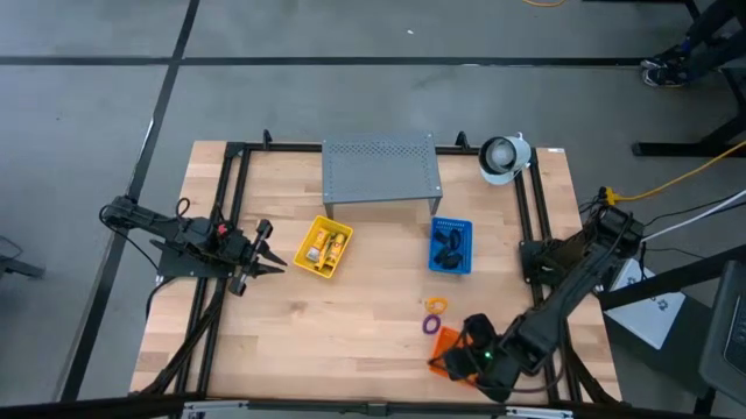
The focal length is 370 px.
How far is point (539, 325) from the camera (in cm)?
65.4
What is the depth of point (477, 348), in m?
0.79
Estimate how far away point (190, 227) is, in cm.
79.3
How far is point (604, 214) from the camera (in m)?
0.67
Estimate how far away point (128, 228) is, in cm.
97.2
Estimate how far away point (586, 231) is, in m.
0.68
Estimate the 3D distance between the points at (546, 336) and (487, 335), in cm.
15.7
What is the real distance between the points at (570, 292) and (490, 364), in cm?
19.6
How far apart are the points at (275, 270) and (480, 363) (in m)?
0.49
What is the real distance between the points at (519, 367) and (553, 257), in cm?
32.6
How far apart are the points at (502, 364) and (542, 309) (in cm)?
12.6
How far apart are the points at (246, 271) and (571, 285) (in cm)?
65.3
